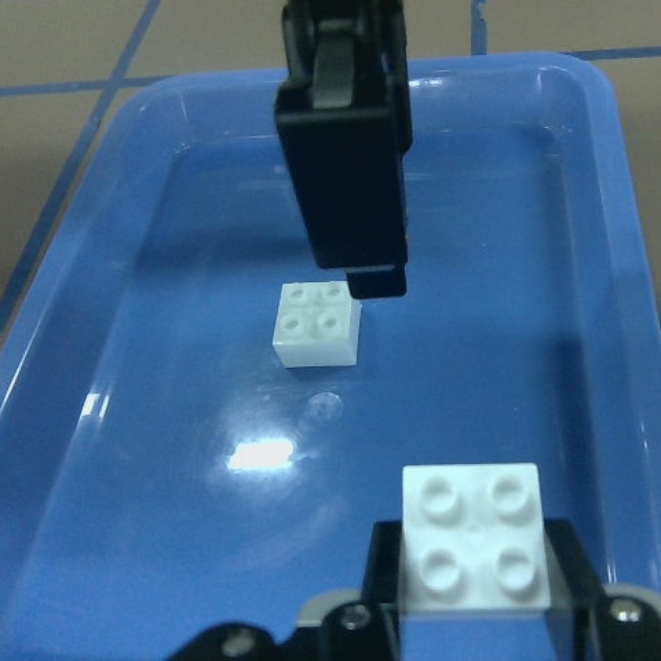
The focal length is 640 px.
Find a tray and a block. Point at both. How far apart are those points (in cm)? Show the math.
Tray: pixel (181, 485), depth ~ 25.4 cm
Block: pixel (474, 551), depth ~ 14.0 cm
Gap across the image ~ 10.8 cm
Depth gap = 25.4 - 14.0 = 11.4 cm
Distance = sqrt(gap across the image**2 + depth gap**2) = sqrt(10.8**2 + 11.4**2) = 15.7 cm
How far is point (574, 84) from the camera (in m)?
0.33
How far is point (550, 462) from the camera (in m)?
0.25
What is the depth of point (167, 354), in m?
0.29
